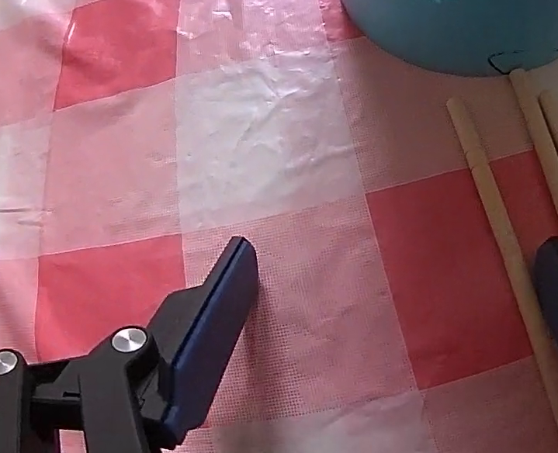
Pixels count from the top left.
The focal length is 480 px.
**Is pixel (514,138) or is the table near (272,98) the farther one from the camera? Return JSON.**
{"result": "table near (272,98)"}

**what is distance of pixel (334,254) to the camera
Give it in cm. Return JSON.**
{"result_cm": 12.9}

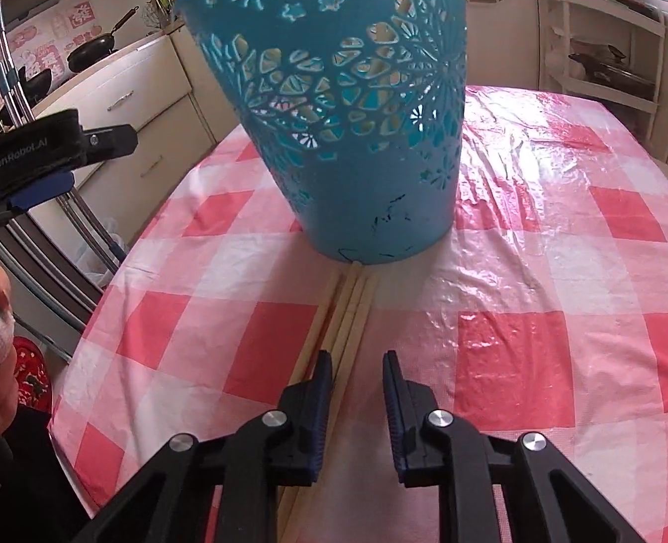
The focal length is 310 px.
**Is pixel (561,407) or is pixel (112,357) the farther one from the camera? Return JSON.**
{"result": "pixel (112,357)"}

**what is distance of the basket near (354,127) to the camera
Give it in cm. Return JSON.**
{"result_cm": 10.3}

